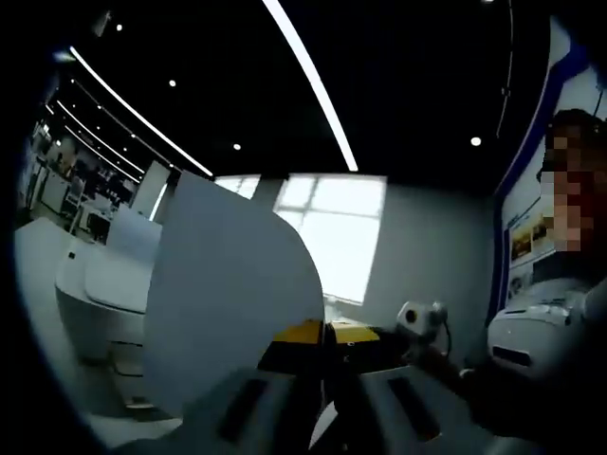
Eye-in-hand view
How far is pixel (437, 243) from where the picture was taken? 224.3 centimetres
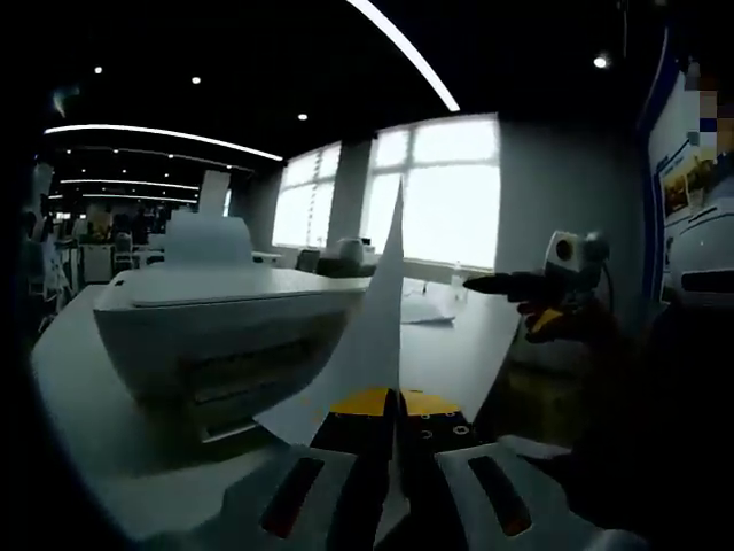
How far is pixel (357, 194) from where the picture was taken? 322.2 centimetres
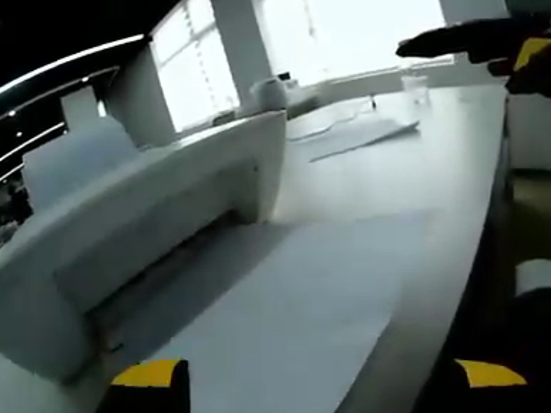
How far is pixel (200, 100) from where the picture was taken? 399.2 centimetres
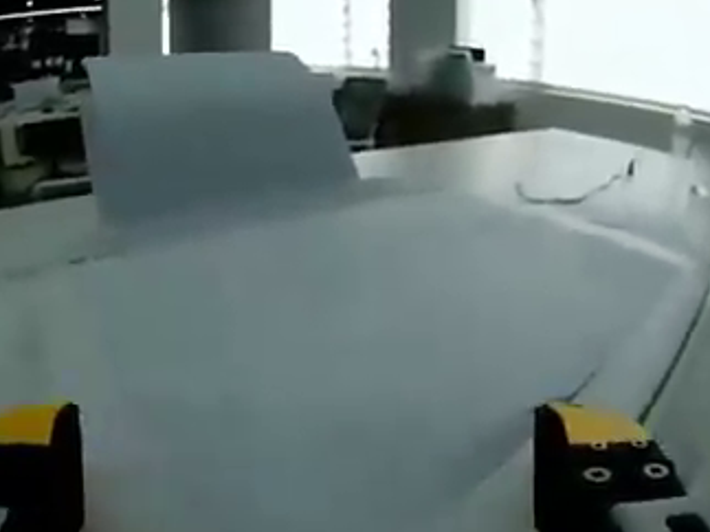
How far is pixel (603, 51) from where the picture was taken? 201.1 centimetres
